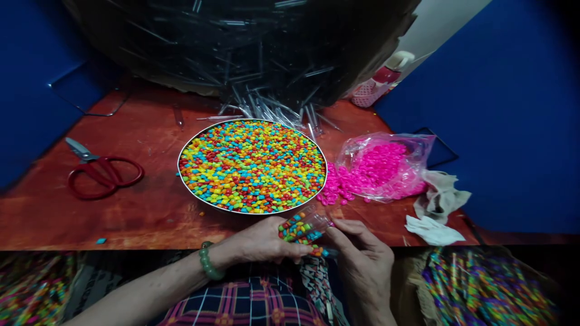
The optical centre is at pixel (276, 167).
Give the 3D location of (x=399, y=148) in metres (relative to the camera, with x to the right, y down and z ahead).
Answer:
(0.340, -0.069, 0.394)

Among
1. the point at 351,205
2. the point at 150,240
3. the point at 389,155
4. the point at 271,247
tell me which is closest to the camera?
the point at 271,247

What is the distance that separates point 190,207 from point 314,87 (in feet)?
1.827

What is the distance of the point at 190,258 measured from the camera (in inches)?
6.85

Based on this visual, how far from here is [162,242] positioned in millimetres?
219

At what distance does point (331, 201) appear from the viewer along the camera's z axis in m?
0.309

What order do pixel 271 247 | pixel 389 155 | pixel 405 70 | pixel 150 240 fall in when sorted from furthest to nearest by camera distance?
pixel 405 70
pixel 389 155
pixel 150 240
pixel 271 247

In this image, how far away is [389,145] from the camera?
0.400m

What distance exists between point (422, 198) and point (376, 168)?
5.84 inches

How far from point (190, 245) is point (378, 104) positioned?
0.821 meters

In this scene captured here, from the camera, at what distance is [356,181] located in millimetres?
332

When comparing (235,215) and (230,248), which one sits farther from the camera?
(235,215)

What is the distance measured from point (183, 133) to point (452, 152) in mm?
705

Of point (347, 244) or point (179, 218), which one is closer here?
point (347, 244)

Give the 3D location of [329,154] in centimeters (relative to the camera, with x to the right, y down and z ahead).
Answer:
(15.0, -4.6, 40.2)

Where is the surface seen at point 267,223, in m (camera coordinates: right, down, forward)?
(-0.013, 0.107, 0.201)

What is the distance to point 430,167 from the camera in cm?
40.9

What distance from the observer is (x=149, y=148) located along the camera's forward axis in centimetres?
30.7

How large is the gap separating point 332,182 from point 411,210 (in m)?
0.218

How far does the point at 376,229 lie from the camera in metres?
0.298

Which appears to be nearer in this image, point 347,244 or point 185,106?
point 347,244

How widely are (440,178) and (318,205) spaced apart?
0.320 m

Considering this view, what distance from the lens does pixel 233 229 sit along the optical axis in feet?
0.813
